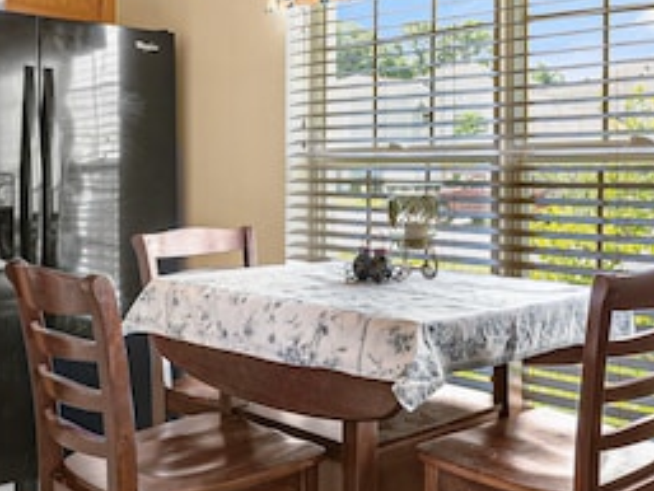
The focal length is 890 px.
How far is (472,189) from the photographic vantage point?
2688mm

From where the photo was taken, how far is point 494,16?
2.58m

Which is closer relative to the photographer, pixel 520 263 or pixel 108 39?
pixel 520 263

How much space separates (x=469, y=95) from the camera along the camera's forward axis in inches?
106

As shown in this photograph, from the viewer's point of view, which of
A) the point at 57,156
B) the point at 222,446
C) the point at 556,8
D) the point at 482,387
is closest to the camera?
the point at 222,446

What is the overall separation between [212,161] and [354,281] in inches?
64.3

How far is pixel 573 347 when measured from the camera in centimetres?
205

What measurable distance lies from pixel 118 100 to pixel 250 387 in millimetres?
1927

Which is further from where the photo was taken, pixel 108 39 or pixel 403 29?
pixel 108 39

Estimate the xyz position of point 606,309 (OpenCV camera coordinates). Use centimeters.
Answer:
(49, 11, 151)

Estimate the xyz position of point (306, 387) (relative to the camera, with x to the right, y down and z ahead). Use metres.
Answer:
(-0.03, 0.29, 1.89)

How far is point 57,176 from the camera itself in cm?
348

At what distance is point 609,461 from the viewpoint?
177 centimetres

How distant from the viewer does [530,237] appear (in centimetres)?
252

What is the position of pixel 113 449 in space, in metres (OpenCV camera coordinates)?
(-0.38, 0.37, 1.77)

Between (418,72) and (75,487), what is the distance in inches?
62.9

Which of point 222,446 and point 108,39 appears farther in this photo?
point 108,39

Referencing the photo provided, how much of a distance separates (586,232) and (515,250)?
0.27m

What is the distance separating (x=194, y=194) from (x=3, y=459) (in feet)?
3.83

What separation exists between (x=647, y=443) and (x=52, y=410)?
49.6 inches

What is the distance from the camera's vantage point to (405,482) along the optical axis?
2.20m

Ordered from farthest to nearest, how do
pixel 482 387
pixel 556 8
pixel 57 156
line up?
pixel 57 156
pixel 482 387
pixel 556 8

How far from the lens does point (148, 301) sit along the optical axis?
2.29 metres
